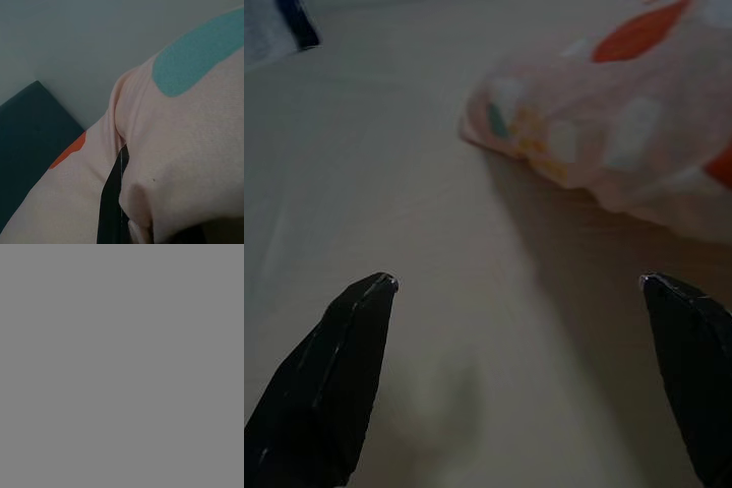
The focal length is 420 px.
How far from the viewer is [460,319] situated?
1.309ft

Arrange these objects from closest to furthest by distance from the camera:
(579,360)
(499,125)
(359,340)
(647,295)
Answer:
(359,340) < (647,295) < (579,360) < (499,125)

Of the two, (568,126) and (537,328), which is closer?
(568,126)

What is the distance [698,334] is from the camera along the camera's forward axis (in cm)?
8.2

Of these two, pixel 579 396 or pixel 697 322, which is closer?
pixel 697 322

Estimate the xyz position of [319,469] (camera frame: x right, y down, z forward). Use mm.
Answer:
(-29, 38, 70)

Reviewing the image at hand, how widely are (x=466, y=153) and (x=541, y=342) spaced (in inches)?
10.39

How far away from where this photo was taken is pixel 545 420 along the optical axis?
341 millimetres

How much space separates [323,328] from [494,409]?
30.2cm

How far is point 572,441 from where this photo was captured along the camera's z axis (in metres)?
0.329

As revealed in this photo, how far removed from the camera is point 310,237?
1.616ft

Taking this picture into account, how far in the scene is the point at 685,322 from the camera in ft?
0.288

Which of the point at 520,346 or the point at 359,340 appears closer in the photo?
the point at 359,340

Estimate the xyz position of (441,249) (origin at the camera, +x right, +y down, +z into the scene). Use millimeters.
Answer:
(-50, 6, 447)

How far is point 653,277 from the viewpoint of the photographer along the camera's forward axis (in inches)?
4.17

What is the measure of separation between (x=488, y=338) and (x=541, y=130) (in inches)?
7.54

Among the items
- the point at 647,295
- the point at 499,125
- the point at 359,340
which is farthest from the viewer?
the point at 499,125

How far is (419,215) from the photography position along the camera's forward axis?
478 millimetres

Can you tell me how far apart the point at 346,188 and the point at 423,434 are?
320 millimetres

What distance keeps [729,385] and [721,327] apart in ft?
0.040

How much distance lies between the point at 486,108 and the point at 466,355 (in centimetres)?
26.4

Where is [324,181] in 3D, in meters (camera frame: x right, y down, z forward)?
(-0.215, -0.082, 0.544)

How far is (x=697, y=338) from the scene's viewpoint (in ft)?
0.270
